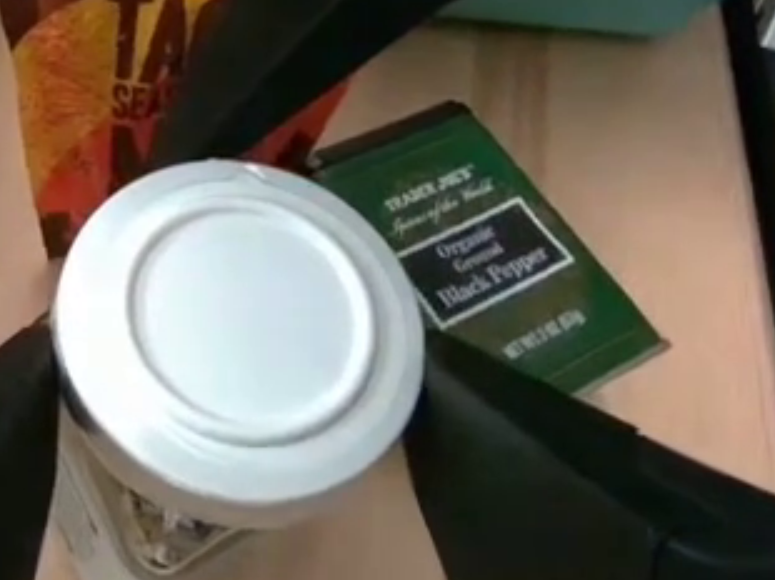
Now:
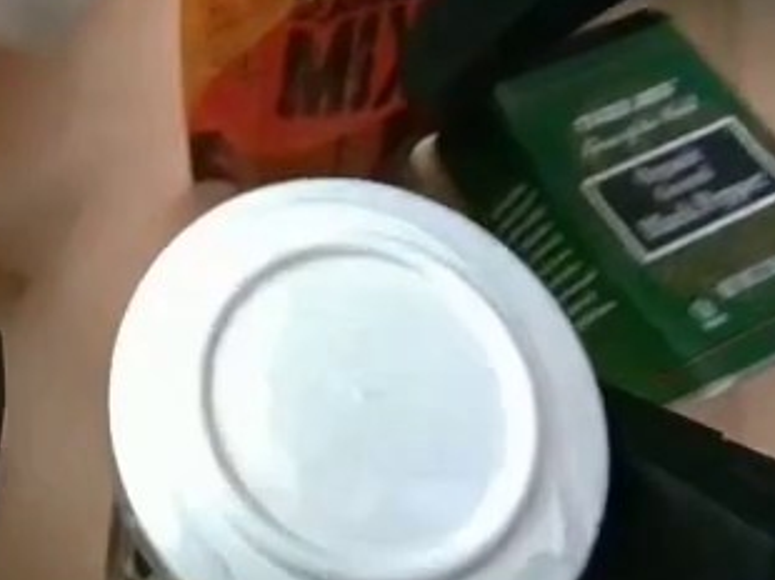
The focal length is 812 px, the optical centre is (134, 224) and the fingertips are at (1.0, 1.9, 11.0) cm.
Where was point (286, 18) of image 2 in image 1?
[108, 116]
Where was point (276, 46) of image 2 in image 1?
[103, 139]
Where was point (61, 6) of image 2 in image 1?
out of view
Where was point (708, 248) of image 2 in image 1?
[497, 315]
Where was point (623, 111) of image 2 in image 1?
[428, 192]
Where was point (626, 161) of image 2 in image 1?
[428, 237]
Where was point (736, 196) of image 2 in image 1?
[521, 268]
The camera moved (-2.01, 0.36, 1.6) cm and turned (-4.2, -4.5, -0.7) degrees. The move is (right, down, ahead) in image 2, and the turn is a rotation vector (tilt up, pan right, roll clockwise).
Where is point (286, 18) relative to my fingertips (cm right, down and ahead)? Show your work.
Same point in image 1: (108, 116)
Lens distortion: small
Without the rotation = (108, 116) rotated by (4.2, 4.5, 0.7) degrees = (174, 55)
Shift in x = 174 - 286 = -112 px
Pixels from centre = 174 - 134 = 40 px
Depth = (focal length * move right - pixels from centre * move ahead) / shift = (812 * (-2.01) - 40 * 1.6) / (-112) = (-1632.12 - 64) / (-112) = -1696.12 / (-112) = 15.1 cm
Right of the camera = (x - centre x) * depth / focal length = (286 - 134) * 15.1 / 812 = 2.8 cm
Down from the camera = (y - centre y) * depth / focal length = (18 - 224) * 15.1 / 812 = -3.8 cm
Offset = (right, down, depth) - fingertips = (2.8, -3.8, 15.1) - (1.0, 1.9, 11.0) = (1.8, -5.7, 4.1) cm
If I closed now, would that point be between the fingertips? no
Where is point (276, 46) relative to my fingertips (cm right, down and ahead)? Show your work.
Same point in image 1: (103, 139)
Lens distortion: small
Without the rotation = (103, 139) rotated by (4.2, 4.5, 0.7) degrees = (168, 78)
Shift in x = 168 - 276 = -108 px
Pixels from centre = 168 - 134 = 34 px
Depth = (focal length * move right - pixels from centre * move ahead) / shift = (812 * (-2.01) - 34 * 1.6) / (-108) = (-1632.12 - 54.4) / (-108) = -1686.52 / (-108) = 15.6 cm
Right of the camera = (x - centre x) * depth / focal length = (276 - 134) * 15.6 / 812 = 2.7 cm
Down from the camera = (y - centre y) * depth / focal length = (46 - 224) * 15.6 / 812 = -3.4 cm
Offset = (right, down, depth) - fingertips = (2.7, -3.4, 15.6) - (1.0, 1.9, 11.0) = (1.7, -5.3, 4.6) cm
If I closed now, would that point be between the fingertips? no
